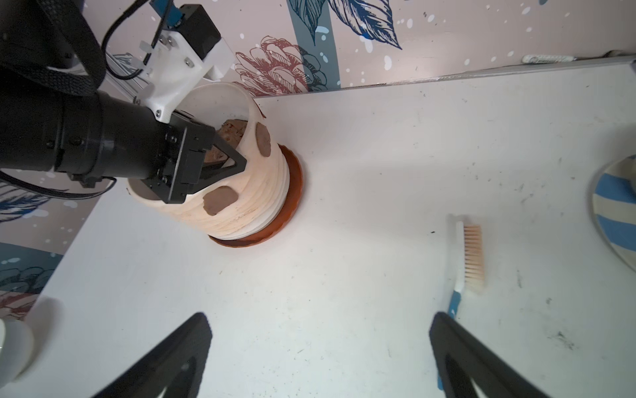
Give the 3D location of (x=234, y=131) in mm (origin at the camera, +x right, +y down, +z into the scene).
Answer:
(-152, -109, 401)

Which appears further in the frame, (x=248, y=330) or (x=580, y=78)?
(x=580, y=78)

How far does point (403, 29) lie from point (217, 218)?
1.624ft

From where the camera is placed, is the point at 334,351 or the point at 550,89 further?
the point at 550,89

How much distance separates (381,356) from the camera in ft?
0.962

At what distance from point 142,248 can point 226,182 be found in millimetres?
336

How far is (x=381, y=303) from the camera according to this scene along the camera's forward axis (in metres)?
0.320

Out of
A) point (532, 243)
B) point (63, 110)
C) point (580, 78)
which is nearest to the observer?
point (63, 110)

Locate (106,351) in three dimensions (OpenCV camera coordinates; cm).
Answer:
(-37.2, 25.2, 38.9)

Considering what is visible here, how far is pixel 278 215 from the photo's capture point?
396mm

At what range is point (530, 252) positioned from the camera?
303 millimetres

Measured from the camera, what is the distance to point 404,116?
454 millimetres

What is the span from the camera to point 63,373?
39.0cm

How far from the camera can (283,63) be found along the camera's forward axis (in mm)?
554

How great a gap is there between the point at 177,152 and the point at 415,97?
1.501 ft

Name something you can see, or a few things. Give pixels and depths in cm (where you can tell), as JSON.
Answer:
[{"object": "ceramic pot", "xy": [247, 210], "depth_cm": 32.4}, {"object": "table", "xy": [361, 165], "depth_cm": 42.8}, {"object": "striped plate", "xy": [614, 210]}, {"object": "brush", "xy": [473, 254], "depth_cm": 28.8}]

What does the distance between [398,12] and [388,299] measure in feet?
1.622

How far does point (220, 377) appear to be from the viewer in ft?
1.076
